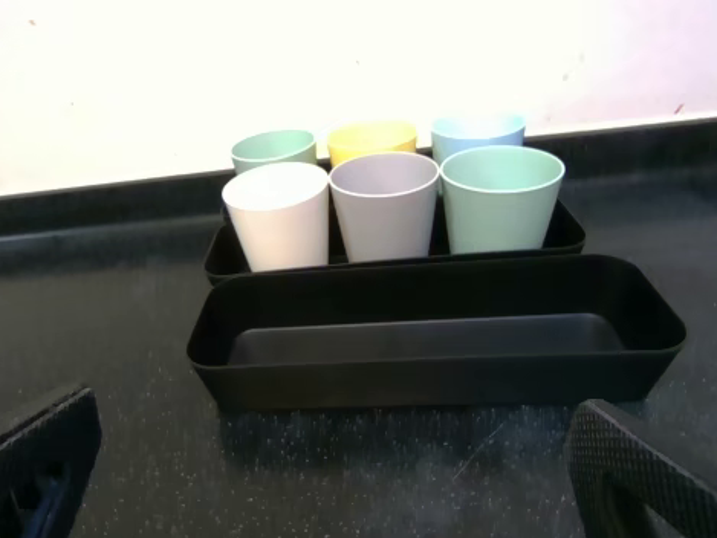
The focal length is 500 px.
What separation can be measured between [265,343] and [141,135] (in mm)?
299

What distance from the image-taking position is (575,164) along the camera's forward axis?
49.5cm

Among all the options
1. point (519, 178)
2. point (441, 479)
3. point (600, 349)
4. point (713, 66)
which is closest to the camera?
point (441, 479)

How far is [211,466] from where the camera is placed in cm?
26.5

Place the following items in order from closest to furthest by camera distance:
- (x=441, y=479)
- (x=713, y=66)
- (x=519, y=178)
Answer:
1. (x=441, y=479)
2. (x=519, y=178)
3. (x=713, y=66)

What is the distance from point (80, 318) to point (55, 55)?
0.272 meters

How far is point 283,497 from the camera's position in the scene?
0.248 metres

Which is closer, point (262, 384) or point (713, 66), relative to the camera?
point (262, 384)

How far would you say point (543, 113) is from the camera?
48.8 centimetres

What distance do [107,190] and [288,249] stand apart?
0.289 metres

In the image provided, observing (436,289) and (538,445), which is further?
(436,289)

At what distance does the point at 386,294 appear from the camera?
346mm

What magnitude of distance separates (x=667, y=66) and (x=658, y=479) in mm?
501

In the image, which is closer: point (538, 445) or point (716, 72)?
point (538, 445)

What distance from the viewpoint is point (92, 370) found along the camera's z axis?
336 mm

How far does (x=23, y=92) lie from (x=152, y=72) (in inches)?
5.56

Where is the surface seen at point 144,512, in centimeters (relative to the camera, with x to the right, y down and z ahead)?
(-11.0, 12.5, 24.2)

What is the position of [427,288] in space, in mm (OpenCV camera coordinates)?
(46, 13, 344)

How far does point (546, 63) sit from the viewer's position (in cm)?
46.4

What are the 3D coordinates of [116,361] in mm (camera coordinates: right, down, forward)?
(-175, 67, 342)

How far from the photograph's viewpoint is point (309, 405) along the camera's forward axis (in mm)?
292

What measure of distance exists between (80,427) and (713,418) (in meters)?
0.302

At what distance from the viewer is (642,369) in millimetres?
275
